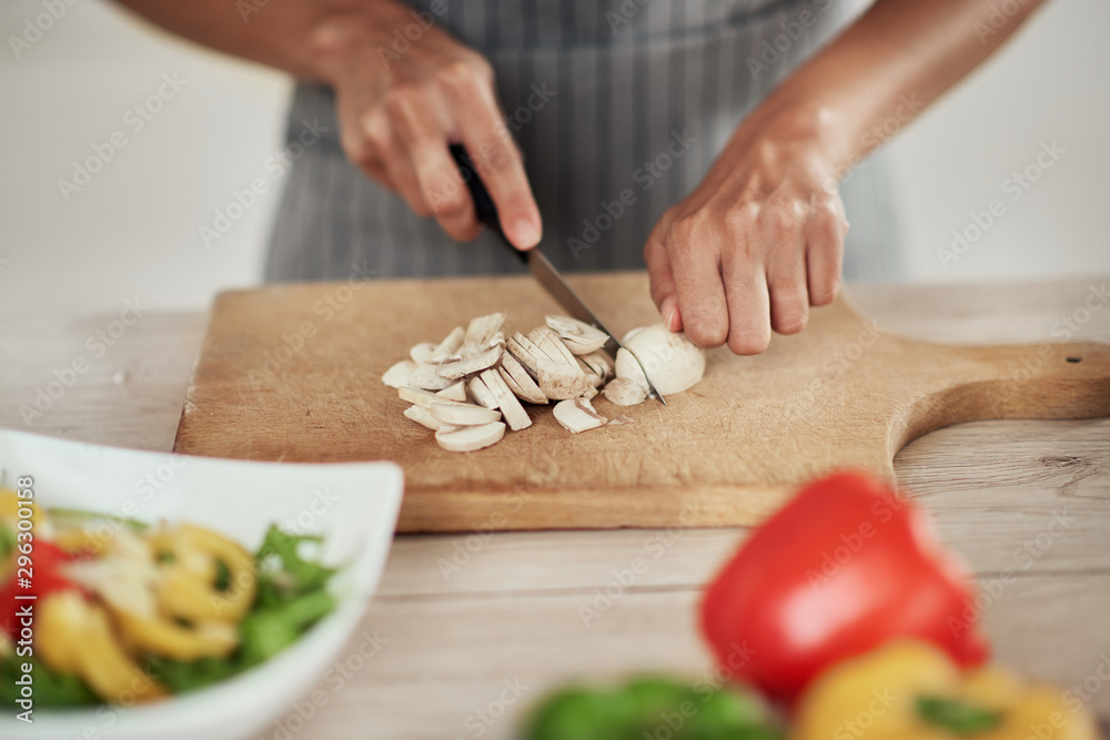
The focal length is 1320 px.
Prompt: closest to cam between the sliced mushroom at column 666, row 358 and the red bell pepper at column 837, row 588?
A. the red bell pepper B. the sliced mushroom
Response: A.

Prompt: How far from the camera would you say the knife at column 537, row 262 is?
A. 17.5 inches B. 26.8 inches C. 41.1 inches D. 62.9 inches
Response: B.

